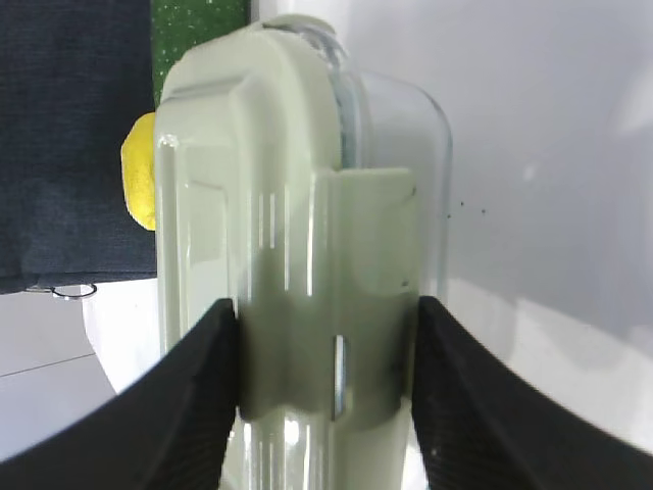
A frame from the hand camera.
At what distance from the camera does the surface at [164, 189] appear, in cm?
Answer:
About 14.6cm.
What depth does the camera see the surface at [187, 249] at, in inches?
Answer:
The depth is 5.5in.
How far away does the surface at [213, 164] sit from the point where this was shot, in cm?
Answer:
That's 11.5cm.
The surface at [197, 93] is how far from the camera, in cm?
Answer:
Roughly 12.1cm.
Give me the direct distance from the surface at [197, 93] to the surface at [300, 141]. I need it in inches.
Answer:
About 1.8in.
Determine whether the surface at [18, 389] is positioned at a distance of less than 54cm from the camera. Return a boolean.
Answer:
false
